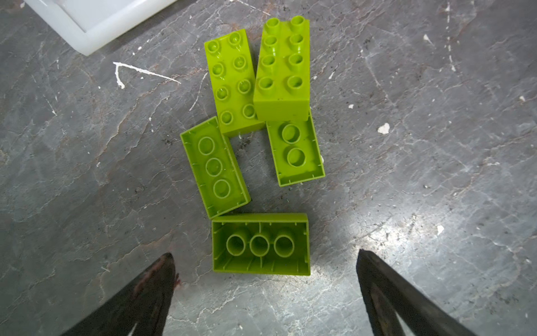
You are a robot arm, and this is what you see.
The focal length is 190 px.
Dragging a cursor across the photo from the left edge to the right edge, which would it pass first, the lime green lego seen at (207, 146) or the shorter green brick seen at (297, 158)?
Answer:
the lime green lego
Tap the lime green lego seen at (207, 146) on its side nearest the shorter green brick seen at (297, 158). Does it scoot right or left as the camera sees it?
Answer:
left
Suppose a haze effect is added that grows stronger toward the top of the picture; which of the lime green lego seen at (207, 146) or the hollow-side-up green lego brick seen at (260, 243) looks hazier?
Answer:
the lime green lego
